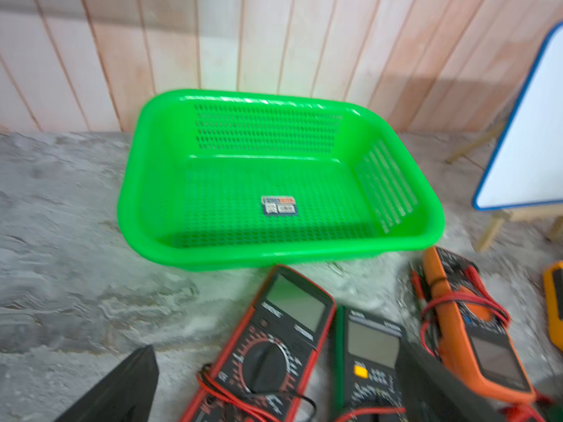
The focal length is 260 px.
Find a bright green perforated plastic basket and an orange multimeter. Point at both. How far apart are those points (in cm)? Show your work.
Bright green perforated plastic basket: pixel (223, 149), depth ≈ 43.1 cm
Orange multimeter: pixel (478, 354), depth ≈ 27.0 cm
Gap across the image ≈ 38.4 cm
Depth gap = 43.1 - 27.0 = 16.1 cm
Straight-line distance = √(gap across the image² + depth gap²) = √(38.4² + 16.1²) = 41.6 cm
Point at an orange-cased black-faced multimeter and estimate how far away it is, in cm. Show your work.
Location: (271, 351)
Opposite edges: (225, 345), (303, 389)
Apparent span = √((303 - 225)² + (389 - 345)²) = 90 px
Physical span ≈ 8.2 cm
Distance = focal length · physical span / apparent span = 260 · 8.2 / 90 = 23.7 cm
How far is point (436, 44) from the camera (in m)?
0.486
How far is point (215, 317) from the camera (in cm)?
29.2
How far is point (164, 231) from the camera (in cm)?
32.0
